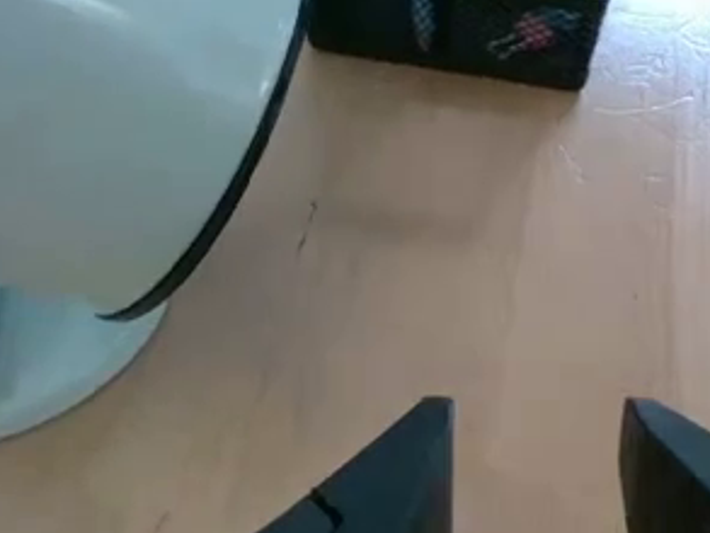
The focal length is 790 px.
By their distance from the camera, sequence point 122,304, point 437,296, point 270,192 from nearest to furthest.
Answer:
point 122,304
point 437,296
point 270,192

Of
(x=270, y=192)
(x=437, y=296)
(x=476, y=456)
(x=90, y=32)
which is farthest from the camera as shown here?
(x=270, y=192)

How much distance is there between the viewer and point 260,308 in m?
0.228

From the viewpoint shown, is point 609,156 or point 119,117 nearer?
point 119,117

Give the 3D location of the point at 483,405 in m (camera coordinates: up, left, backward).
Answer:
(-0.037, -0.035, -0.206)

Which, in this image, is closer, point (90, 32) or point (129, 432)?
point (90, 32)

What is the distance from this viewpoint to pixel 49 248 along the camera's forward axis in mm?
155

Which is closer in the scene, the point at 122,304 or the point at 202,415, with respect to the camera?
the point at 122,304

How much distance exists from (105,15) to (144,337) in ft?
0.340

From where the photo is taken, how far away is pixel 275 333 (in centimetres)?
22.2

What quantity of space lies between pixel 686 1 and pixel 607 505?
0.236 metres

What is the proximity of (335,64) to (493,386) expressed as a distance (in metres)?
0.146

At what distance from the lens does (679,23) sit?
0.316 meters

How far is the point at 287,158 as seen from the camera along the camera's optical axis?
0.872 feet

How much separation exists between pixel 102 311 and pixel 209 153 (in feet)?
0.164

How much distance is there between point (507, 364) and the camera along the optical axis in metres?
0.215

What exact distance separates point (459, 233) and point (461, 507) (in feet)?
0.294

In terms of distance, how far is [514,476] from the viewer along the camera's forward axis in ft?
0.635

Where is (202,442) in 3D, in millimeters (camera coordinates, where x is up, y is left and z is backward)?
(-44, 38, -201)

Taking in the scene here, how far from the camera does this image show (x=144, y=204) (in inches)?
5.92

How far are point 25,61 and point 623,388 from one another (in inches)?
6.36

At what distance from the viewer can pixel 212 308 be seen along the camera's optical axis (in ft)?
0.748

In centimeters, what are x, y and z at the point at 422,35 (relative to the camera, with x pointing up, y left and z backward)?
(8.3, -2.5, -28.5)
